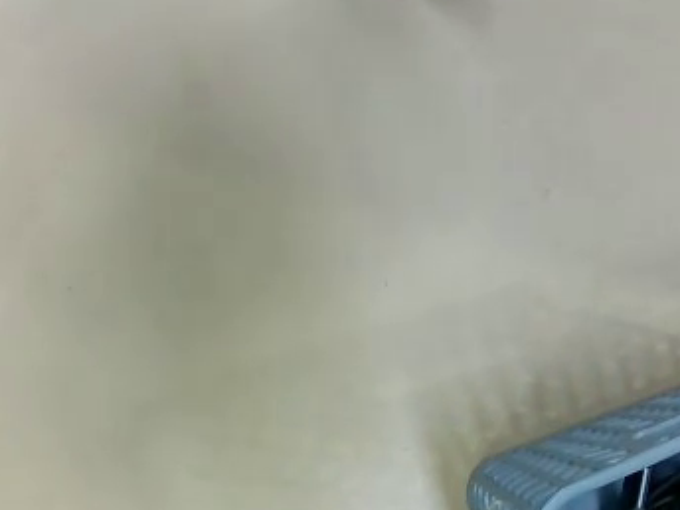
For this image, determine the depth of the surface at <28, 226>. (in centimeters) It's roughly 34.4 cm from the lens.
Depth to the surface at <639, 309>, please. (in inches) About 14.4 in from the camera.
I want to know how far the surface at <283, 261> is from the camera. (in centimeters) Maybe 35.3 cm.
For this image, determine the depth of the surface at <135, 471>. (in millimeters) The camera is 333 mm from the surface at <135, 471>.
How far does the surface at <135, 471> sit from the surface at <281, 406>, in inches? Just about 3.2 in.
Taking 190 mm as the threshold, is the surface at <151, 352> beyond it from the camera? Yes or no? yes
